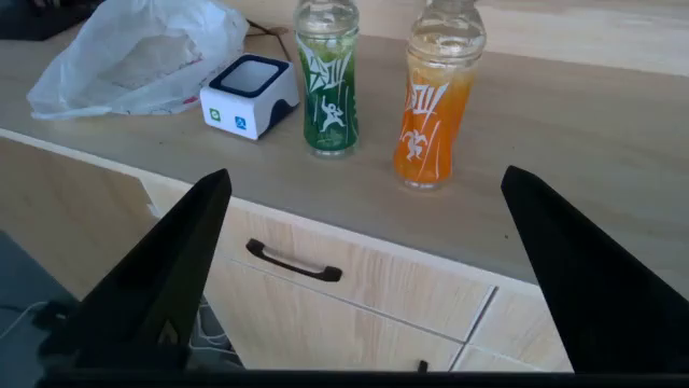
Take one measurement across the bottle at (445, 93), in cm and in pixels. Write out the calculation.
Physical size ≈ 5.4 cm
Opposite edges: (407, 84), (466, 99)
Apparent size = √((466 - 407)² + (99 - 84)²) = 61 px
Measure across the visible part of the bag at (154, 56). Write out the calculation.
Physical size ≈ 29.9 cm
Opposite edges: (53, 61), (241, 52)
Apparent size = √((241 - 53)² + (61 - 52)²) = 188 px
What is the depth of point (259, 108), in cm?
46.1
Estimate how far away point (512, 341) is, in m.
0.416
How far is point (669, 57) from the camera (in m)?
0.562
